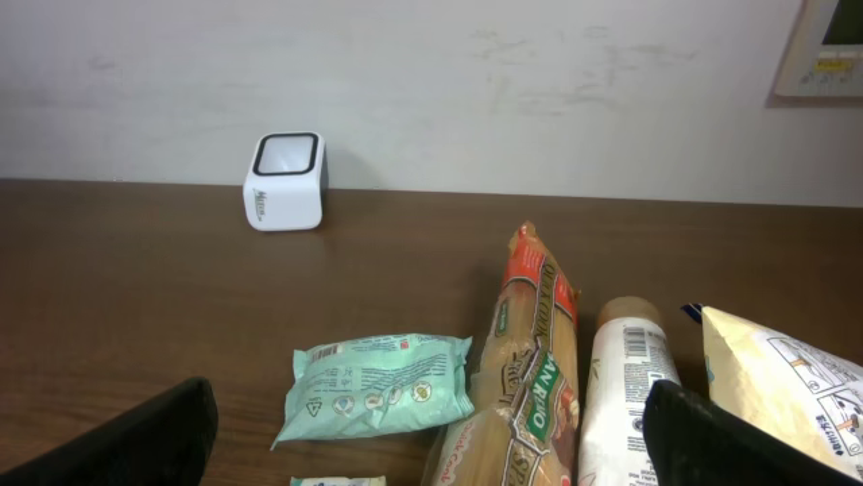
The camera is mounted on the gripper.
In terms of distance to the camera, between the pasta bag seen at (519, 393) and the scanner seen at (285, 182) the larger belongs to the scanner.
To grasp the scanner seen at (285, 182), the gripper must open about 3.7 inches.
